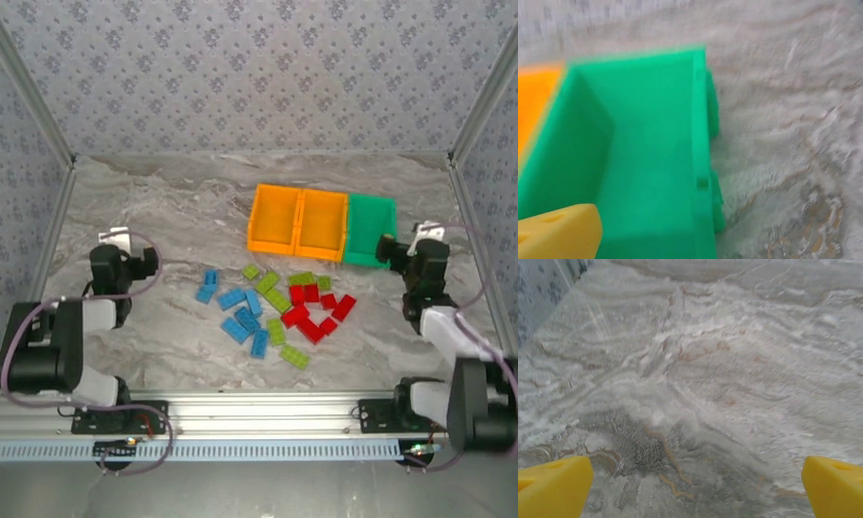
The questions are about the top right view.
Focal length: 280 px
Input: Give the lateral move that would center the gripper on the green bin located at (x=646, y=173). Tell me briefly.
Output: Should be 3.0 in to the left.
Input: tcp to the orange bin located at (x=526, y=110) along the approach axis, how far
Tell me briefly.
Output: About 6.6 in, forward only.
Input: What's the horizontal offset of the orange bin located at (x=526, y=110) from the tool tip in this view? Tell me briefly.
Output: Approximately 7.7 in to the left.
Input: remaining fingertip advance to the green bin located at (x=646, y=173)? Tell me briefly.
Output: The green bin located at (x=646, y=173): 5.1 in.
